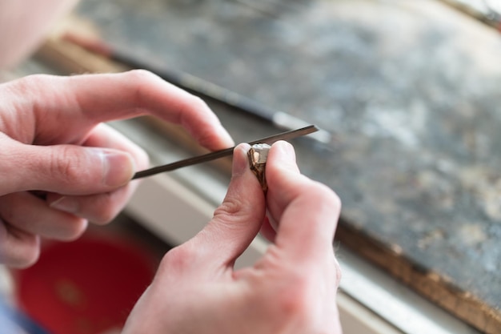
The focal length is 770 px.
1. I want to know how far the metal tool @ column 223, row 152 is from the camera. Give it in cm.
34.3
